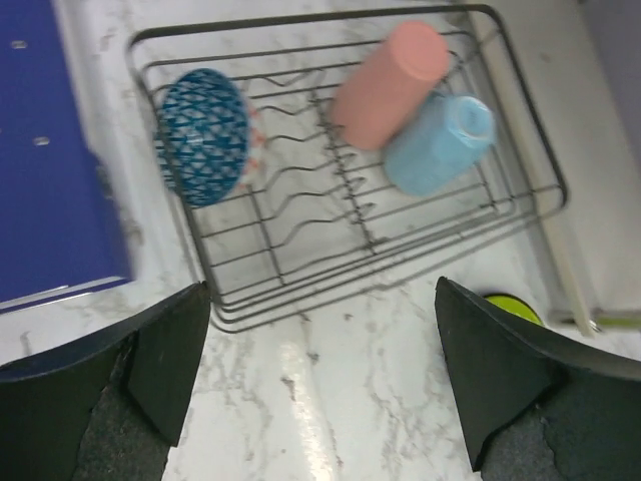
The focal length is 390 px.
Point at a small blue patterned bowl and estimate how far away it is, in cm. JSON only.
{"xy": [203, 110], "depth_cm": 33.2}
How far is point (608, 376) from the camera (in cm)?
6.1
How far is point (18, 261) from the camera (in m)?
0.29
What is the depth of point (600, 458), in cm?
6.4
